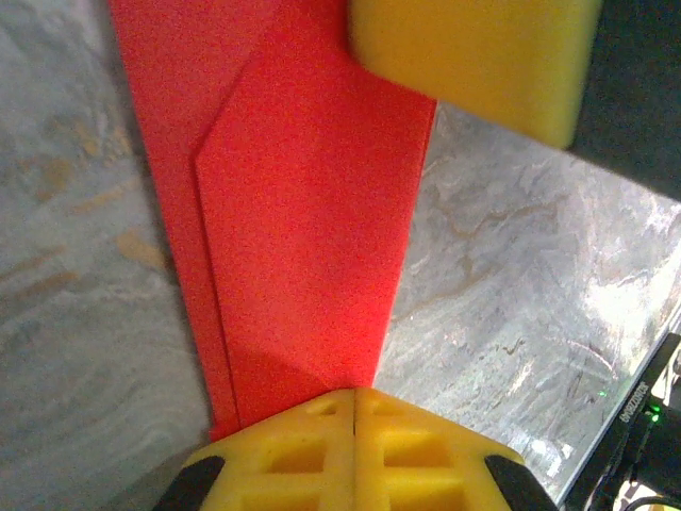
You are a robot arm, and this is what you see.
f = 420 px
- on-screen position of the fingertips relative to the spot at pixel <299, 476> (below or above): above
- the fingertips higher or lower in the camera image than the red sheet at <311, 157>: lower
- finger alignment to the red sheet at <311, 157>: left: 0.3 inches, up: 2.2 inches
